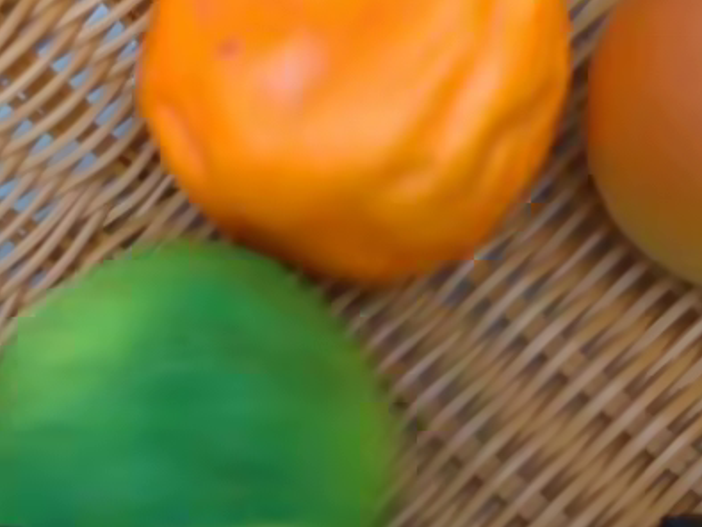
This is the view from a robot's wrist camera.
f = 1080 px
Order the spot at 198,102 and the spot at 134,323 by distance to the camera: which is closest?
The spot at 134,323
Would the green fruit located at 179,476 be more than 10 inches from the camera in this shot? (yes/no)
No
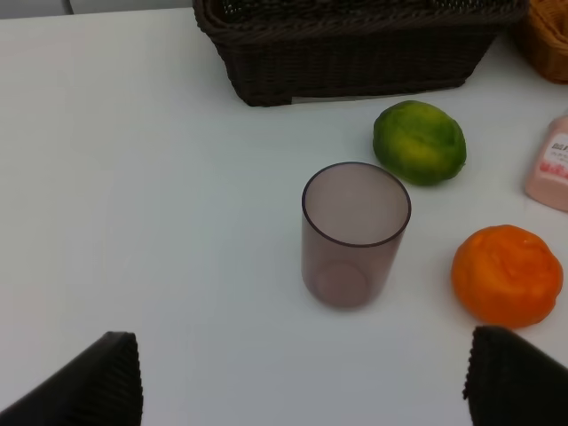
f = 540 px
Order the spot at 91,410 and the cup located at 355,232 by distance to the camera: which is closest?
The spot at 91,410
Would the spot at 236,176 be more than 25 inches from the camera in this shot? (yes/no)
No
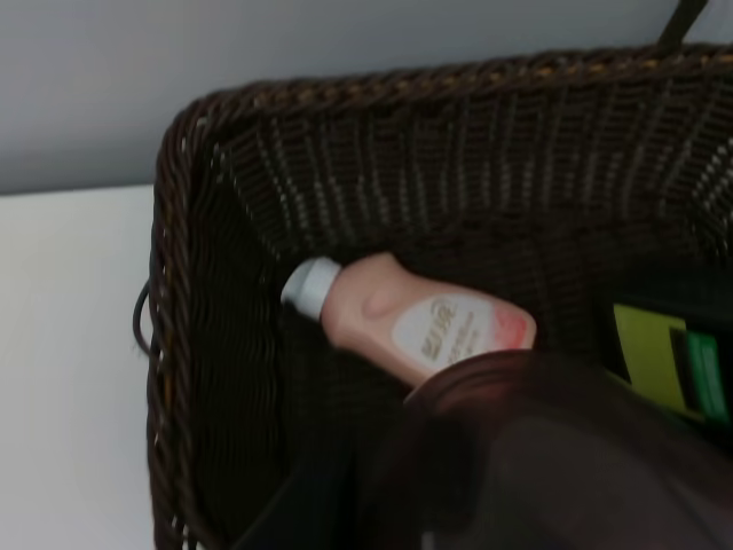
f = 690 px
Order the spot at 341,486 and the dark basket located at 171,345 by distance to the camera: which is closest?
The spot at 341,486
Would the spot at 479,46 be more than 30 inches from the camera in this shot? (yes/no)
No
